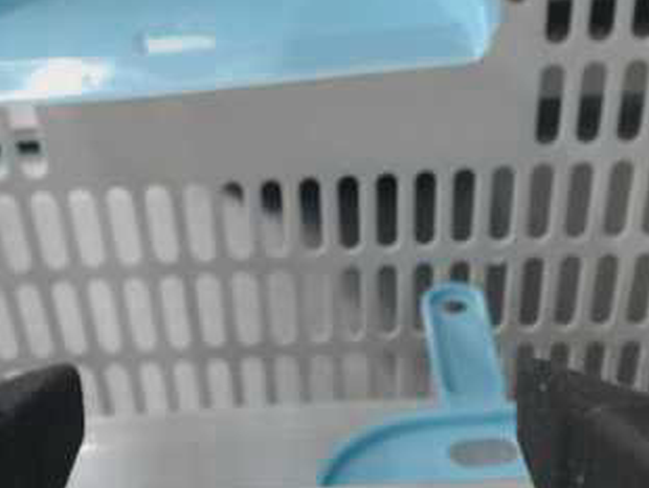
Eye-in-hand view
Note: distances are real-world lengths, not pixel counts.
<question>What is the Euclidean distance between the spot at pixel (x=340, y=229) and the spot at pixel (x=141, y=380)? Answer in a sentence.</question>
<answer>They're about 0.093 m apart.</answer>
<question>Depth to the spot at pixel (x=141, y=380), please. Answer in a sentence.</question>
<answer>The depth is 0.496 m.</answer>
<question>the depth at the spot at pixel (x=386, y=120)? Tell me briefly.</question>
<answer>About 0.449 m.</answer>
<question>is the spot at pixel (x=459, y=97) further away than 0.6 m from cam</question>
<answer>no</answer>
